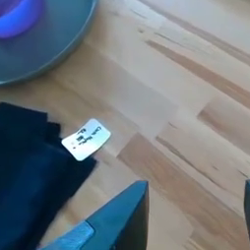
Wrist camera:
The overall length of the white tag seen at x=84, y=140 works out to 5.0 cm.
